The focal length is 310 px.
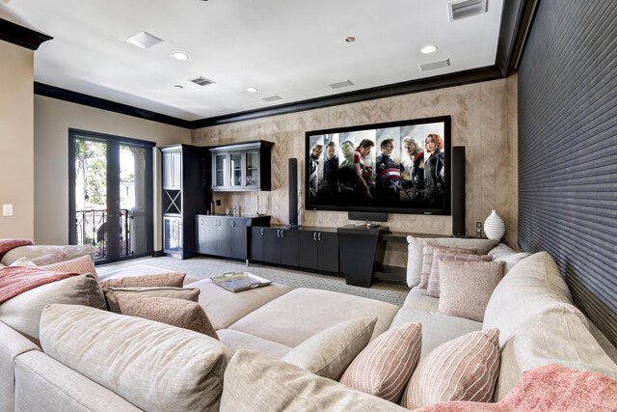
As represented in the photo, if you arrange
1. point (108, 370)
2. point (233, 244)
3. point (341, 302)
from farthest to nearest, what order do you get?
point (233, 244) → point (341, 302) → point (108, 370)

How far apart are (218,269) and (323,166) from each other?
248cm

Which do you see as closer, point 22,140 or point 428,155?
point 22,140

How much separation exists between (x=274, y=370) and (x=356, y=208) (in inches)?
170

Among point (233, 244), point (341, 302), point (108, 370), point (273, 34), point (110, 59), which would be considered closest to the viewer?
point (108, 370)

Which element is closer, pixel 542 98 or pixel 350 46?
pixel 542 98

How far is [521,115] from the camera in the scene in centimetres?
344

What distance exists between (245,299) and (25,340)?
4.30ft

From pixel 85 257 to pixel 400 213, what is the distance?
3822mm

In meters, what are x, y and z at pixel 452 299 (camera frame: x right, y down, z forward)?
(0.96, 0.62, 2.10)

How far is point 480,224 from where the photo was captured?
13.4 ft

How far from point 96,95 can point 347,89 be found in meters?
3.99

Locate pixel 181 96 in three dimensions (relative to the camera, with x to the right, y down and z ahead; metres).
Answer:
(-2.06, -1.79, 5.12)

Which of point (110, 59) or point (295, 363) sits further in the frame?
point (110, 59)

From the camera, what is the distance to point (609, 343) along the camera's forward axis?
3.53ft

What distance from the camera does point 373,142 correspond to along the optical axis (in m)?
4.76

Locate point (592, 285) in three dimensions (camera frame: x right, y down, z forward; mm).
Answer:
(1223, 341, 1355)

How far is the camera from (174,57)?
368 cm

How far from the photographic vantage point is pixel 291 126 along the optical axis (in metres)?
5.66

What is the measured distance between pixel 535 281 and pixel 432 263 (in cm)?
117

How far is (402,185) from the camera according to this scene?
4.54 metres

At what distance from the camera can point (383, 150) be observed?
184 inches

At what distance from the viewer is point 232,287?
248 cm
